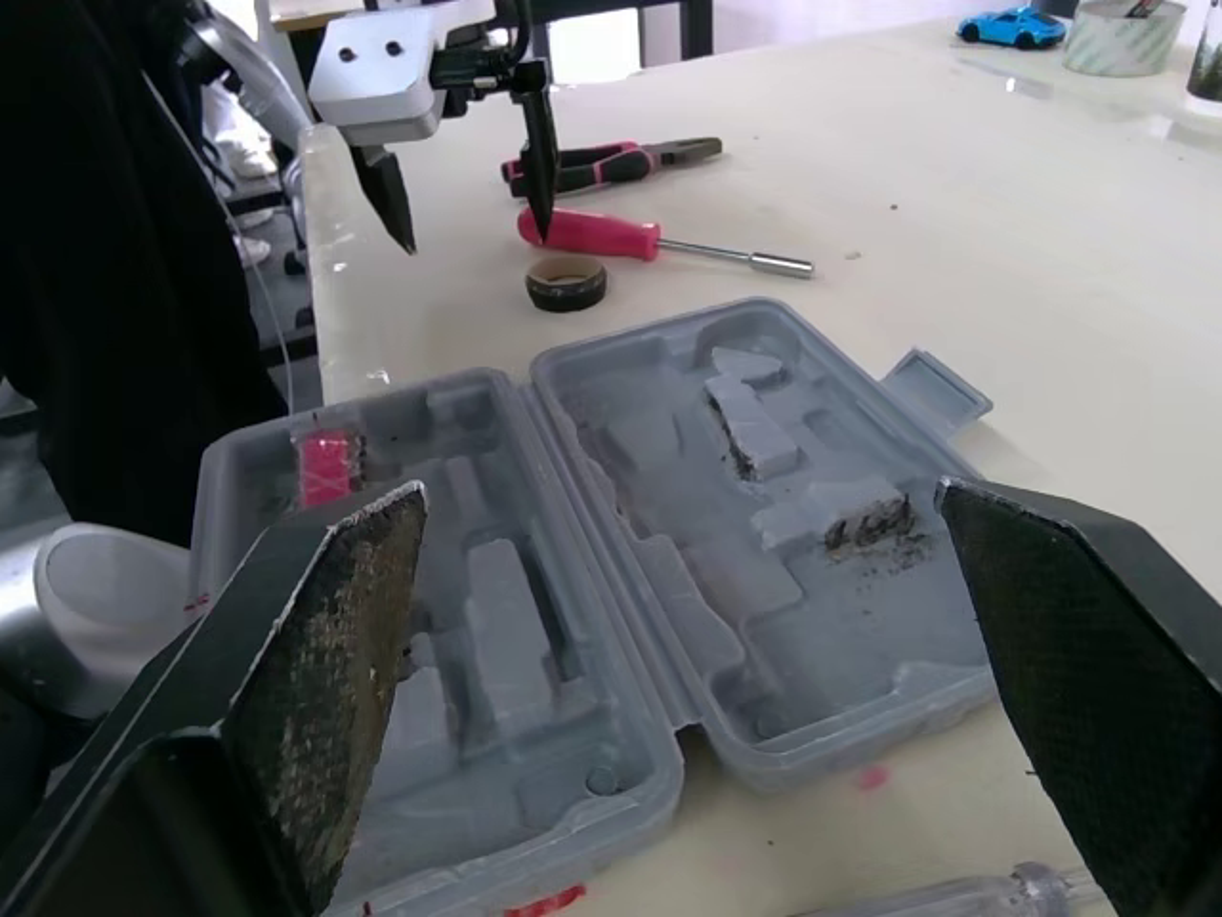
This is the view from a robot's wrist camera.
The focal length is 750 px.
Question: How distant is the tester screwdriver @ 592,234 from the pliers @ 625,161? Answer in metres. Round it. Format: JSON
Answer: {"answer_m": 0.11}

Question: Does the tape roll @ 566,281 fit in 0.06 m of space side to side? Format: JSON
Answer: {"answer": true}

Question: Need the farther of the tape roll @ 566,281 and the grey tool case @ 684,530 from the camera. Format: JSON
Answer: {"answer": "tape roll"}

